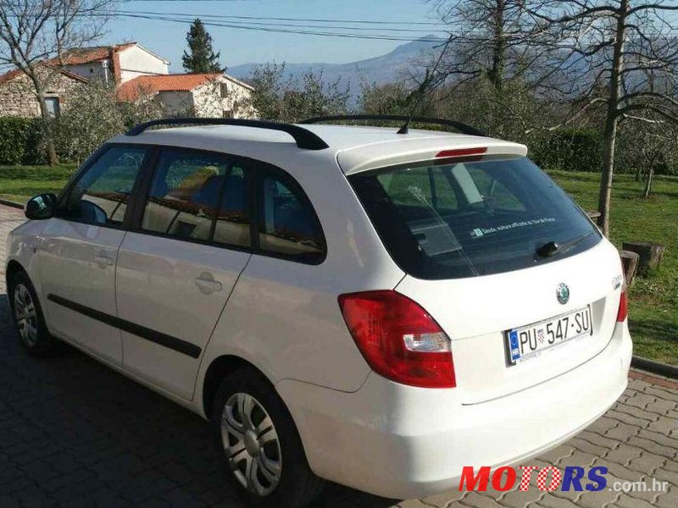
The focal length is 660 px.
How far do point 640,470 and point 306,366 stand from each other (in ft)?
6.57

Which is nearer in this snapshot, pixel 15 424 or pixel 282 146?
pixel 282 146

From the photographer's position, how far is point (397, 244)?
255 cm

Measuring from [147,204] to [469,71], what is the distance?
5.47 m

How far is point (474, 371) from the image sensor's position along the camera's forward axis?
249cm

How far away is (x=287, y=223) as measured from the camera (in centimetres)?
291

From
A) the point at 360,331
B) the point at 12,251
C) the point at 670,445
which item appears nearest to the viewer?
the point at 360,331

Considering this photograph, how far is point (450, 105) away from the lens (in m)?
9.37

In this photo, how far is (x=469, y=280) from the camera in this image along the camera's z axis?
2525mm

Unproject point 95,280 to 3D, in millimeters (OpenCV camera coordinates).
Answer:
(-1440, 158, 3928)

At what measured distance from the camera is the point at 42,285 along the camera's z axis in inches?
181

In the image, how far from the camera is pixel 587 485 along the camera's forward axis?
3326 millimetres

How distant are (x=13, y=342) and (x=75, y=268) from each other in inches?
71.6

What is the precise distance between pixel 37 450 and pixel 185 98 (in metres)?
19.7

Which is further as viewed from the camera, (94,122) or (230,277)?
(94,122)

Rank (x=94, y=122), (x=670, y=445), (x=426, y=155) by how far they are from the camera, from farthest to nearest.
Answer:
(x=94, y=122) → (x=670, y=445) → (x=426, y=155)

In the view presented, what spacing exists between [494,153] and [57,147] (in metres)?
22.9

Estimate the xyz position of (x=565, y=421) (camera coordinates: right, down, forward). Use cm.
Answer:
(93, 69, 274)

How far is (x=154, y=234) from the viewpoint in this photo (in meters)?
3.56

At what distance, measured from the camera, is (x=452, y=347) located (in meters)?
2.44

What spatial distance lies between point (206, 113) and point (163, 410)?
60.2ft

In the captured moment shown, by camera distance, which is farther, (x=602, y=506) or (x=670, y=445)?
(x=670, y=445)

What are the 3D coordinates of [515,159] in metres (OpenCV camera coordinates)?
(0.88, -0.47, 3.32)
